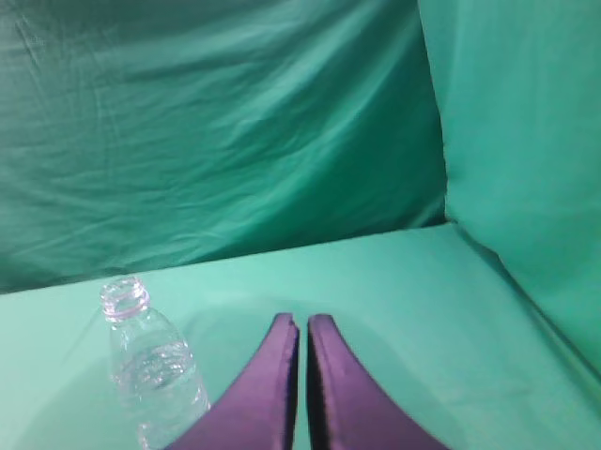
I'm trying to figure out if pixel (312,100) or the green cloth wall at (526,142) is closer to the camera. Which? I'd say the green cloth wall at (526,142).
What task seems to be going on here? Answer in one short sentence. The gripper seems to be about to pick up the clear bottle.
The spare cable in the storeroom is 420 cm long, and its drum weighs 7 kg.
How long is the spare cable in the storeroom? 420 cm
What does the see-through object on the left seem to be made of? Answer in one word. Plastic
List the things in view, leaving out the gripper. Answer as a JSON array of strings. ["clear bottle", "green cloth backdrop", "green work surface"]
